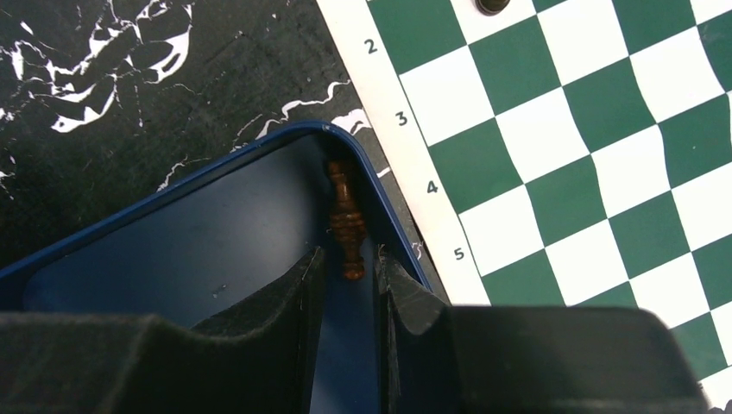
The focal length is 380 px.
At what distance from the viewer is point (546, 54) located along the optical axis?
0.599 feet

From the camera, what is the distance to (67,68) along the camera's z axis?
6.80 inches

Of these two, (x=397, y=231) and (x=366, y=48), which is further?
(x=366, y=48)

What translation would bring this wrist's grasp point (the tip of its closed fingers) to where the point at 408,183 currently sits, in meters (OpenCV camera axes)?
(0.029, -0.031, 0.038)

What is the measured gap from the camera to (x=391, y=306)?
87mm

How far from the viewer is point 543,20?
180 millimetres

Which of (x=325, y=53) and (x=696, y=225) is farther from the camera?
(x=696, y=225)

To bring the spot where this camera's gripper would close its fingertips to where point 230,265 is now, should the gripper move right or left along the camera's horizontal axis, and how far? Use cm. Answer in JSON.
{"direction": "left", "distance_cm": 6.0}

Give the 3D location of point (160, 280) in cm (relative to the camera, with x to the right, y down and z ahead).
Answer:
(-10.3, 3.5, 18.6)

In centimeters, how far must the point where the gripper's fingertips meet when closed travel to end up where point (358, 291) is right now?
4.9

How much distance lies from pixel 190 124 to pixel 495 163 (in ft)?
0.495

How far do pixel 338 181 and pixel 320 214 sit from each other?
0.028 m

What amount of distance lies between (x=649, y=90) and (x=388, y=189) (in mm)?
141

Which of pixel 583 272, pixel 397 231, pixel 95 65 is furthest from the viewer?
pixel 583 272

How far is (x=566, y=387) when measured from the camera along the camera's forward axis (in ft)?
0.099

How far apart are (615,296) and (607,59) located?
0.124 metres

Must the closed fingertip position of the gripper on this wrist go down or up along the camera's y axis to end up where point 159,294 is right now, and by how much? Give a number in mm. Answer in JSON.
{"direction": "down", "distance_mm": 24}

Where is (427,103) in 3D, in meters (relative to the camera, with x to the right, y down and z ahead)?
(0.030, -0.052, 0.183)

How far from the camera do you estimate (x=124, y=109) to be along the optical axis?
0.579 feet

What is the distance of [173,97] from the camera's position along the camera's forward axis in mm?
177

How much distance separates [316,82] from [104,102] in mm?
100

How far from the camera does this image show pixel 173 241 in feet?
0.601

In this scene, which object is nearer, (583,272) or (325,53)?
(325,53)

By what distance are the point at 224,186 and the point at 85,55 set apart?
8.7 centimetres

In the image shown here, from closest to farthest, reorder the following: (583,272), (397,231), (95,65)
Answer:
(397,231) < (95,65) < (583,272)

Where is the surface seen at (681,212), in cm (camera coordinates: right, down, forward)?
(16.8, 0.1, 19.7)

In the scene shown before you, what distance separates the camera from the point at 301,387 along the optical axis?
0.323 feet
